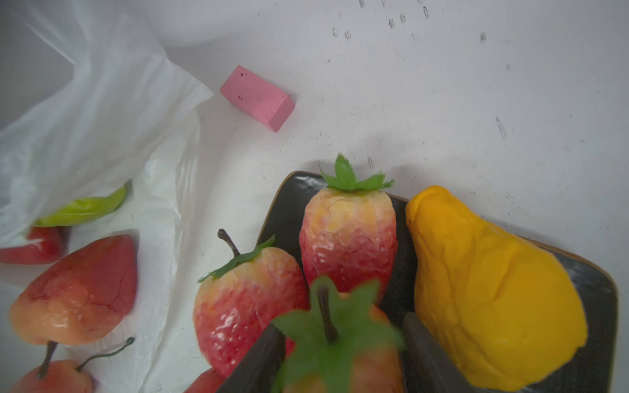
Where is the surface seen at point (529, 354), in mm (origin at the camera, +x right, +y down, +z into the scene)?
(71, 50, 75)

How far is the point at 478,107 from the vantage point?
0.564ft

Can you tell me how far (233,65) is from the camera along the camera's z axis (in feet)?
0.73

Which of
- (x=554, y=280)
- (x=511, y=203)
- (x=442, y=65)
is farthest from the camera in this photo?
(x=442, y=65)

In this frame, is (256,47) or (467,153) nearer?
(467,153)

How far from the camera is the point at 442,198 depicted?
0.11 meters

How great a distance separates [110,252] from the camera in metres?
0.16

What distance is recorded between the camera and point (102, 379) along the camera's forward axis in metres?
0.16

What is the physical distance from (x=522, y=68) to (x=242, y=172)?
24.0 centimetres

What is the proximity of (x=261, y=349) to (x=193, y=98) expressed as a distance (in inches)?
5.27

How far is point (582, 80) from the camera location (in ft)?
0.54

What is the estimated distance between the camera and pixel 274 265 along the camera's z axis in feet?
0.37

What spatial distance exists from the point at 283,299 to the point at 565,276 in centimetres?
11.4

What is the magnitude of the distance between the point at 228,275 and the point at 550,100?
9.70 inches

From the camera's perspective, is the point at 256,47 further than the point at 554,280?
Yes

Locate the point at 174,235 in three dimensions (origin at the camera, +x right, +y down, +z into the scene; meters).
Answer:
(-0.126, 0.028, 0.184)

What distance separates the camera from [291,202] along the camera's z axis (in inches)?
6.24

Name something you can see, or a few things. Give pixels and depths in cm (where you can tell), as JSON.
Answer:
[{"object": "dark tray", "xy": [286, 210], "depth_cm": 15.8}, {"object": "strawberry", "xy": [327, 327]}]
